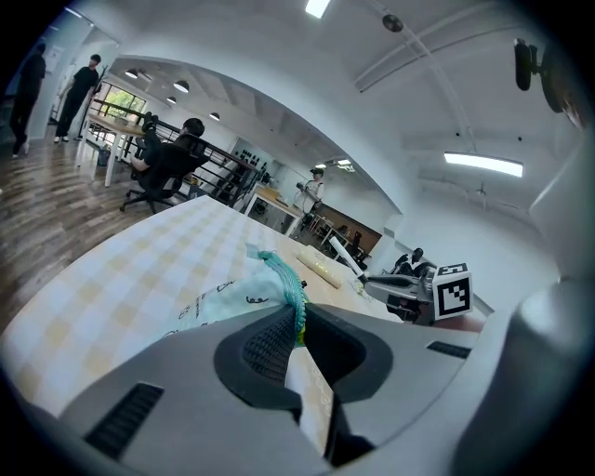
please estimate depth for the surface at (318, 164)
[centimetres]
I'd say 502.2 centimetres.
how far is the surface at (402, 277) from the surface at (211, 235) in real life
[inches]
Roughly 19.6 inches in a straight line.
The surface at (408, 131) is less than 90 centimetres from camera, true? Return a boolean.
False
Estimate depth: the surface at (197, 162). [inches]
Estimated at 42.3 inches.
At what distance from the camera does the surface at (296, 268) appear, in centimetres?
Somewhere near 51.1 centimetres.
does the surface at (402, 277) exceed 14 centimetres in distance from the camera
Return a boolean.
True
